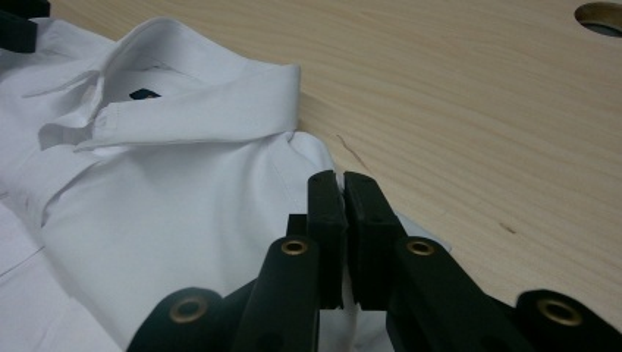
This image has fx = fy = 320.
Which is closer to the camera if you compare pixel (141, 156) and pixel (53, 320)?
=> pixel (53, 320)
How far does pixel (533, 90) lie from the point of view of this shot? I need it in inches.
=> 8.2
how much further back is pixel (46, 18) compared to pixel (35, 299)
I need it in inches.
=> 3.6
Pixel (317, 195) or pixel (170, 321), farther from camera?
=> pixel (317, 195)
Any idea how far pixel (46, 18) is from pixel (170, 321)? I need it in inches.
=> 11.9
